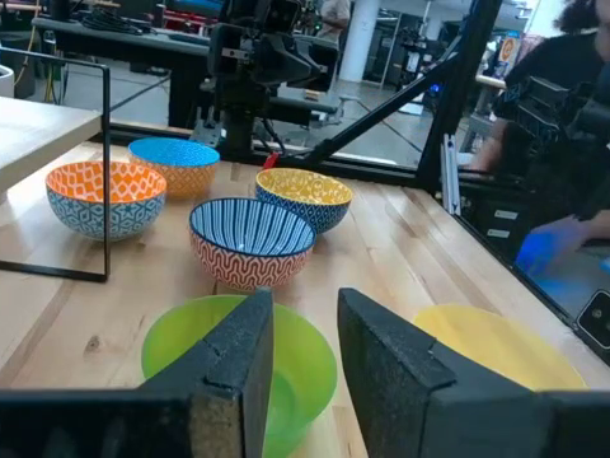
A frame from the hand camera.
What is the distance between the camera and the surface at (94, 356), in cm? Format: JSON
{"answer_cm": 29.6}

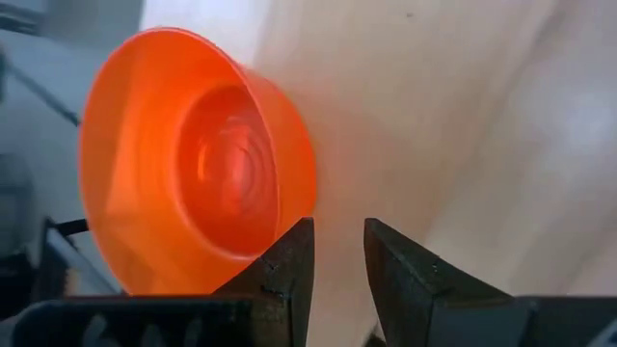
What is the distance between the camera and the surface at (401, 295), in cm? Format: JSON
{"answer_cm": 7.3}

